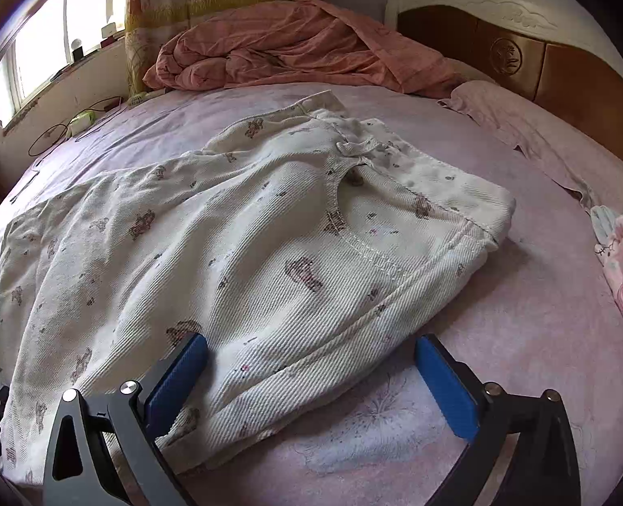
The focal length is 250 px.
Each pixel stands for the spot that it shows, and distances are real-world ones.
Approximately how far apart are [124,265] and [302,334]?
126 millimetres

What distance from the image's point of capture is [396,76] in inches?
16.97

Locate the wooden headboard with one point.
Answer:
(555,71)

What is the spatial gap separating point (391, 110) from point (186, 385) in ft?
1.439

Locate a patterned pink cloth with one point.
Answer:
(619,266)

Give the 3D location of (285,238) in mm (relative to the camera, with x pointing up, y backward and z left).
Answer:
(8, -128, 13)

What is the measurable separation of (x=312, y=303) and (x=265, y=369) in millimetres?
34

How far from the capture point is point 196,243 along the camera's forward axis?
0.129 metres

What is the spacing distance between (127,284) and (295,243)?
10.5 cm

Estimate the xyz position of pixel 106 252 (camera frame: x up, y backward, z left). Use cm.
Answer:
(0.2, -12.8, 13.9)

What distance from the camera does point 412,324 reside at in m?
0.101

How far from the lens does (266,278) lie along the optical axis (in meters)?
0.115

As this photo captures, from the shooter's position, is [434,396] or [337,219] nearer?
[434,396]

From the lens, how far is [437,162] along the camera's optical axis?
169 mm

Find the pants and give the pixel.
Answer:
(247,241)

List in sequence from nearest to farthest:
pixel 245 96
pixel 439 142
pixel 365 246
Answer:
pixel 365 246
pixel 439 142
pixel 245 96

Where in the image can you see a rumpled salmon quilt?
(295,46)

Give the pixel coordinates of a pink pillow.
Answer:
(526,127)

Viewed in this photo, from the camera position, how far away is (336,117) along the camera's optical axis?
0.205 m

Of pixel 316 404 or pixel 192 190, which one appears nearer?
pixel 316 404

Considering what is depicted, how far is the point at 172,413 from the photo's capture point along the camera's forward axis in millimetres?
65

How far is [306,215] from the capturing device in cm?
13.7
